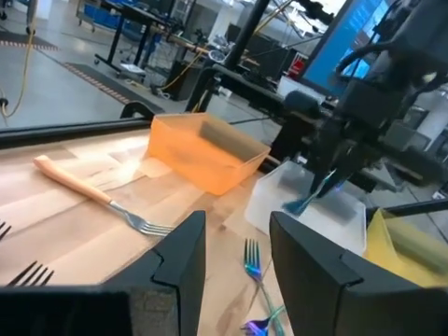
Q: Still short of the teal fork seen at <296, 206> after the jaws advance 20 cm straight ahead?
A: Yes
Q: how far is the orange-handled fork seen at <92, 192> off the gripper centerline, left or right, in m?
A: That's 0.157 m to the left.
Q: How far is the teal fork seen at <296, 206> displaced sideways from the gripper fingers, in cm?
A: It's 11.7 cm to the right.
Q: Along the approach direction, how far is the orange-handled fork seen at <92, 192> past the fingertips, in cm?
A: Roughly 24.3 cm.
